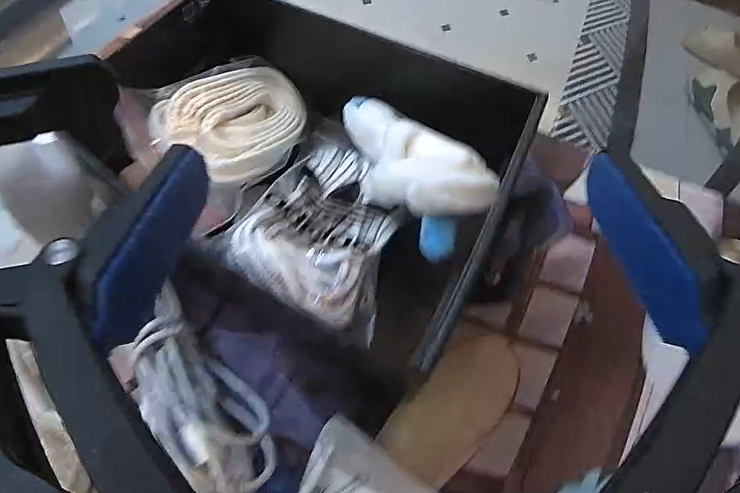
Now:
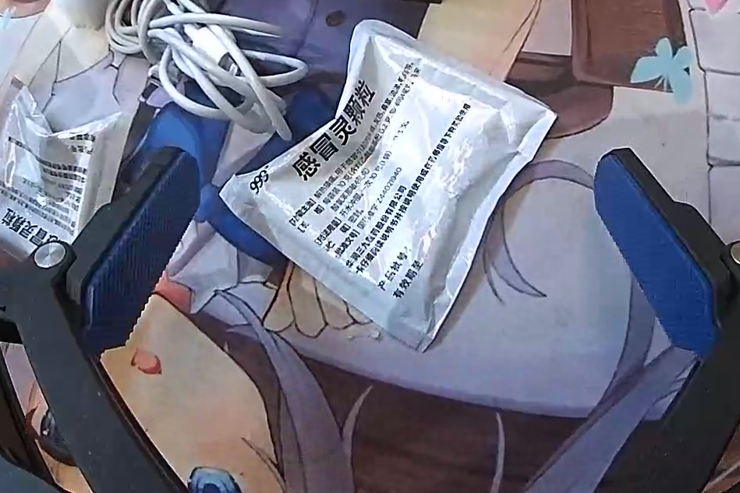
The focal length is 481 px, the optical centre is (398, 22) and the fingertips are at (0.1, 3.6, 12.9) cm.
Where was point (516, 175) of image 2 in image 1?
out of view
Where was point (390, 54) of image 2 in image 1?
[346, 470]
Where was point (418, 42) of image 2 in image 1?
[375, 449]
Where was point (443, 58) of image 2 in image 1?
[392, 475]
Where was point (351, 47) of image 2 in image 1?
[314, 449]
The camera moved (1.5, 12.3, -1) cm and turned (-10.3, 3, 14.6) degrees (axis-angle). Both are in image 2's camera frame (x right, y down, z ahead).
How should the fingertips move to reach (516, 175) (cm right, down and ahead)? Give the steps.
Same point in image 1: out of view, so can't triangulate
Depth by eye ≈ 13.0 cm
Right of the camera ≈ 3.4 cm
Down from the camera ≈ 4.4 cm
Offset = (right, down, depth) − fingertips = (3.4, 4.4, 13.0) − (0.1, 3.6, 12.9) = (3.3, 0.8, 0.1) cm
Between the fingers? maybe
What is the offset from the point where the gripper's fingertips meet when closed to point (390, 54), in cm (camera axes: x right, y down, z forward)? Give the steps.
Same point in image 1: (346, 470)
Lens distortion: too large to triangulate
Depth by eye ≈ 14.7 cm
Right of the camera = (x − centre x) × depth ÷ focal length = (390 − 398) × 14.7 ÷ 481 = -0.2 cm
Down from the camera = (y − centre y) × depth ÷ focal length = (54 − 22) × 14.7 ÷ 481 = 1.0 cm
Offset = (right, down, depth) − fingertips = (-0.2, 1.0, 14.7) − (0.1, 3.6, 12.9) = (-0.3, -2.6, 1.8) cm
Between the fingers? no
